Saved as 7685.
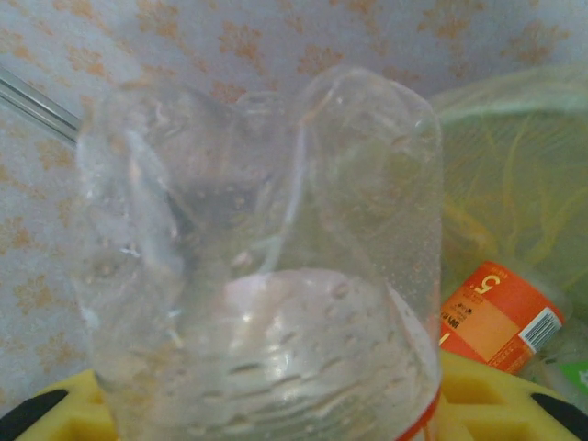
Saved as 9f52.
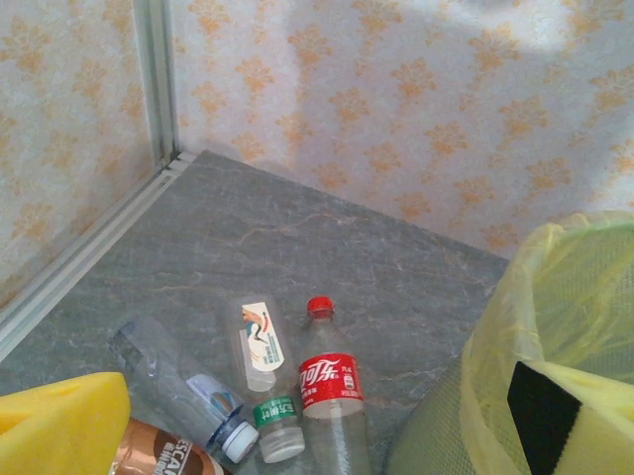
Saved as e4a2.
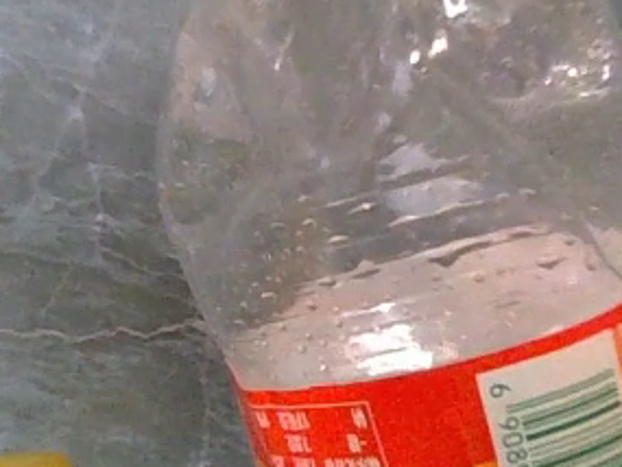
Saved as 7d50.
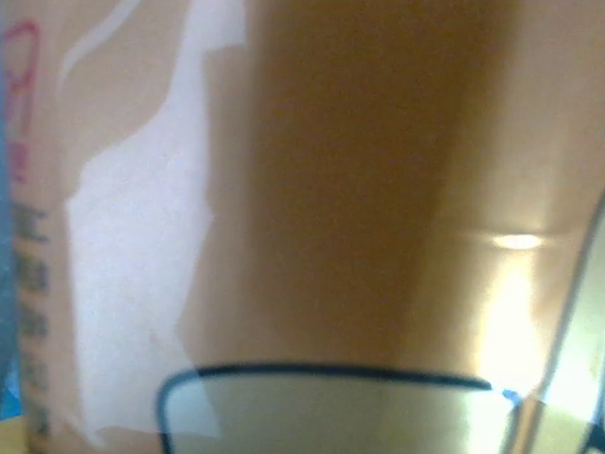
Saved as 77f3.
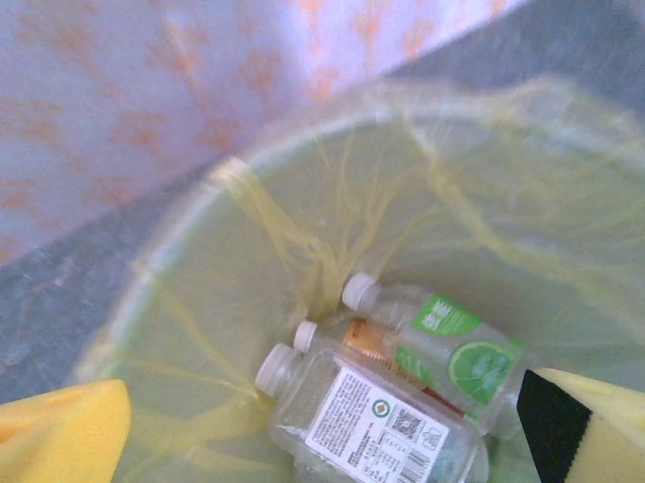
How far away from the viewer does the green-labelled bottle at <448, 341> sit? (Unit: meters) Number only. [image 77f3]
0.283

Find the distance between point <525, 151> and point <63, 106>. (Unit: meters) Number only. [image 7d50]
0.048

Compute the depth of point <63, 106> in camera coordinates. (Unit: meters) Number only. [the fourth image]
0.053

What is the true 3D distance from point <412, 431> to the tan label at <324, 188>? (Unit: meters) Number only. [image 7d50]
0.026

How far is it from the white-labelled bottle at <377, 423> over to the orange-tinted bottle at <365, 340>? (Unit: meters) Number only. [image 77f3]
0.073

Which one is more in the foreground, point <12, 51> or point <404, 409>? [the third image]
point <404, 409>

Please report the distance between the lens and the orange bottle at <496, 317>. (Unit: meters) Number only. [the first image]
0.219

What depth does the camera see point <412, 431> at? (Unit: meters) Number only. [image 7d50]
0.050

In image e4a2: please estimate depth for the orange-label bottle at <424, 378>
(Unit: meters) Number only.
0.091

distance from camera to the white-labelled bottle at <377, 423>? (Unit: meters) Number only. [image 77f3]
0.284

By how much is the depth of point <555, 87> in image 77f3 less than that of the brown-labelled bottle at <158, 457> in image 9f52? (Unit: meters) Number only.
0.150

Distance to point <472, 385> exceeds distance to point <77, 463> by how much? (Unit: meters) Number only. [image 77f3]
0.194

